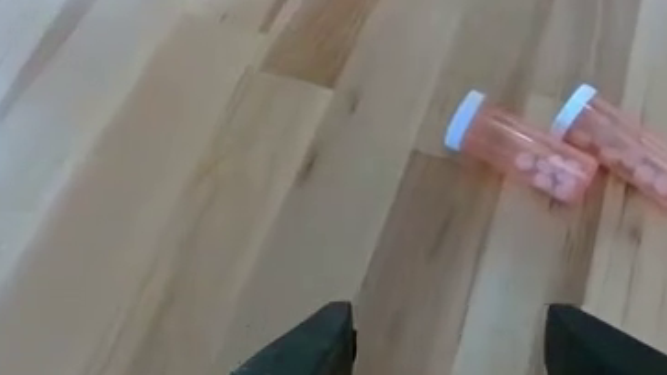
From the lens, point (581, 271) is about 23 centimeters away.
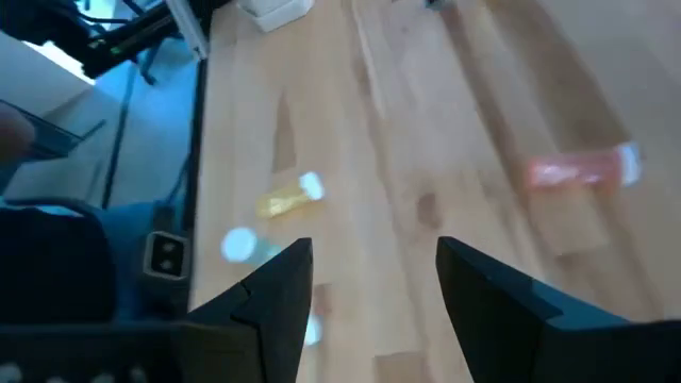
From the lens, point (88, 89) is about 260 centimeters away.
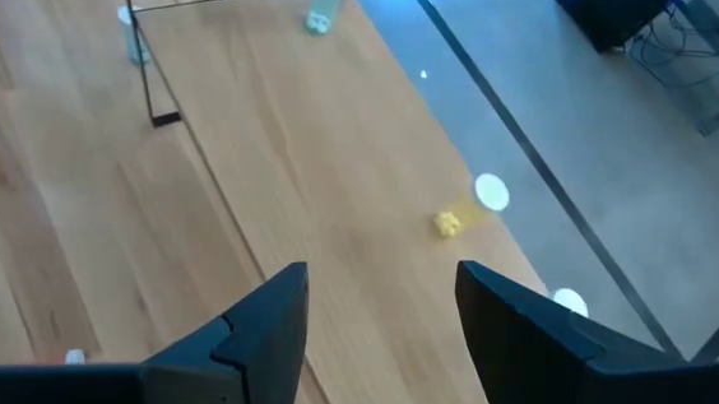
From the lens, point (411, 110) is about 37 centimeters away.
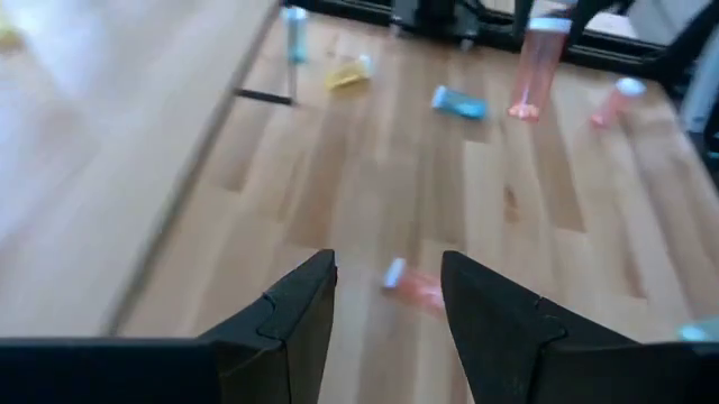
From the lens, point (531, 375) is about 6 centimeters away.
